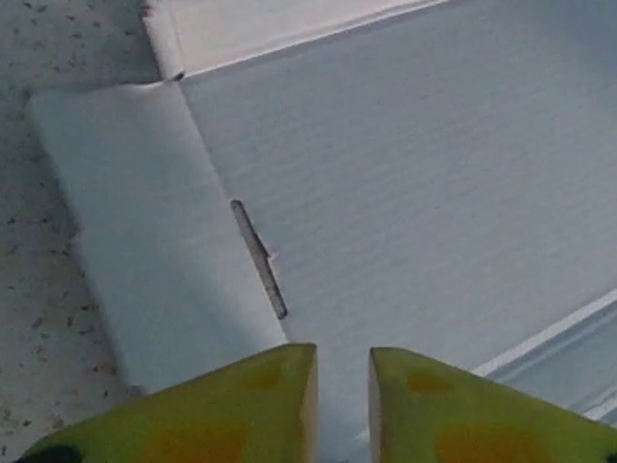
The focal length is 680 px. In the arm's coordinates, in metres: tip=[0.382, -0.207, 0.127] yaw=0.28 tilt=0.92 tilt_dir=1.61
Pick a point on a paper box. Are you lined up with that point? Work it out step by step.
Paper box: pixel (472, 171)
Spot straight below the gripper: (225, 405)
Gap right in the image ≈ 0.082 m
Gap up in the image ≈ 0.080 m
Image right, in the arm's axes = (cos(yaw), sin(yaw)) = (cos(0.28), sin(0.28)) = (0.961, 0.276)
Image up, in the arm's axes = (-sin(yaw), cos(yaw)) = (-0.276, 0.961)
Move = gap right * image right + gap up * image up = 0.082 * (0.961, 0.276) + 0.080 * (-0.276, 0.961) = (0.057, 0.100) m
New position = tip + move = (0.382, -0.207) + (0.057, 0.100) = (0.439, -0.107) m
Length of the move = sqrt(0.057^2 + 0.100^2) = 0.115 m
Lined up (within 0.02 m)? 0.115 >= 0.02, so no
